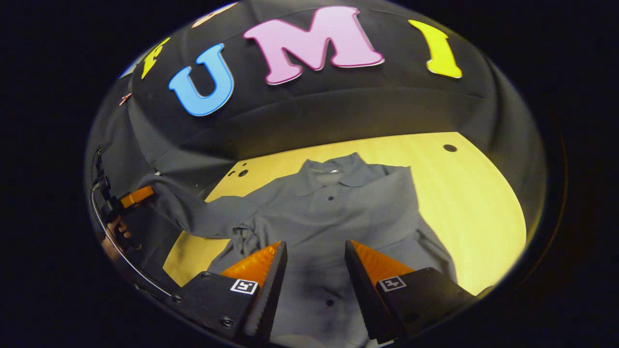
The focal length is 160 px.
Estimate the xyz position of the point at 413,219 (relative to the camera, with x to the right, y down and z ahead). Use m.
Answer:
(0.184, 0.083, 0.225)

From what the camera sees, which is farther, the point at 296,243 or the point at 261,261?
the point at 296,243

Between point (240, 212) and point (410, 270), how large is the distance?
0.45 metres

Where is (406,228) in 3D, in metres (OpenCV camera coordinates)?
(0.166, 0.098, 0.216)

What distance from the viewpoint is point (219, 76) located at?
0.34 m

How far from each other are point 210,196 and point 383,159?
725 mm

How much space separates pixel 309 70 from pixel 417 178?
17.94 inches

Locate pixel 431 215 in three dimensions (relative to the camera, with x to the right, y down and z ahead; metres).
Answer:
(0.244, 0.084, 0.233)

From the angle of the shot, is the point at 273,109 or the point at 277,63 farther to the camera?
the point at 273,109

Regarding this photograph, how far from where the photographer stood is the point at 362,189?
341 millimetres

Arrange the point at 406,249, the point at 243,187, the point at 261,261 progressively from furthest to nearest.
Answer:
the point at 243,187, the point at 406,249, the point at 261,261

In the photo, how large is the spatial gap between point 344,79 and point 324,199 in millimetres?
404

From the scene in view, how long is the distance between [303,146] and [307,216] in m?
0.39

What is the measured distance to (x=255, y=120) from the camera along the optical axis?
525 mm

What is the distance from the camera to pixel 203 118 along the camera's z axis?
0.49m

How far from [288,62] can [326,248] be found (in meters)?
0.55

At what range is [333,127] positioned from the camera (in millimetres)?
542

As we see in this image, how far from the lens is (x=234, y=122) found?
52.5cm

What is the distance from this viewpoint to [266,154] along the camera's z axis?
71.8cm

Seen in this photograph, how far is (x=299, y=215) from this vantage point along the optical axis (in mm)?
350

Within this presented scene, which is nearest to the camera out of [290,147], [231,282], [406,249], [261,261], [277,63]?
[231,282]

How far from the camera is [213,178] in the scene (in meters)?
0.79

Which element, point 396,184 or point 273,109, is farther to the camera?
point 273,109
